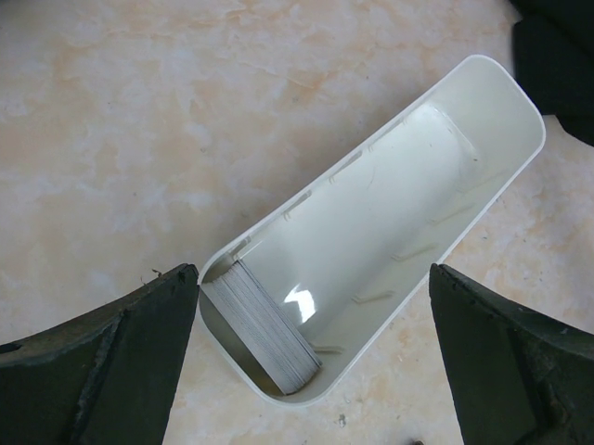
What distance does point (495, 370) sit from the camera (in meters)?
0.09

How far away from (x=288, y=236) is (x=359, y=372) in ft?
0.40

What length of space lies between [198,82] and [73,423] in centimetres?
31.1

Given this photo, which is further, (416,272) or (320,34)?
(320,34)

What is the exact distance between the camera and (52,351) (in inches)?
2.89

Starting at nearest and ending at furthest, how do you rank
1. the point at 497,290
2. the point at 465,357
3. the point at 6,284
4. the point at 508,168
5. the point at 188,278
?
the point at 465,357 → the point at 188,278 → the point at 6,284 → the point at 508,168 → the point at 497,290

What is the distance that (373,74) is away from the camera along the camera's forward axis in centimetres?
40.4

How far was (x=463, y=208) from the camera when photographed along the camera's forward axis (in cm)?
34.0

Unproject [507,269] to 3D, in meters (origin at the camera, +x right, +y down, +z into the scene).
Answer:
(0.211, 0.047, 0.393)

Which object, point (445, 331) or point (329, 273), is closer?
point (445, 331)

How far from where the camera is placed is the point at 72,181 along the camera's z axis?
289mm

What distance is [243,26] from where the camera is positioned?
371 mm

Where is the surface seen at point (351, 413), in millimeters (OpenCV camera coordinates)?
(42, 148, 306)

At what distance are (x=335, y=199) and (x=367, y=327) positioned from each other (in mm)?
125

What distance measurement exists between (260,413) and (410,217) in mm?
211

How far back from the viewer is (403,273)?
1.024 feet

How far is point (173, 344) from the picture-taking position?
12.5 cm

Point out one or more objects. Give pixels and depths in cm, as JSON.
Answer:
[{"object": "long white plastic tray", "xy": [414, 185], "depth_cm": 38.0}, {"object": "mottled beige worktop", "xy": [71, 158], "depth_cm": 29.3}]
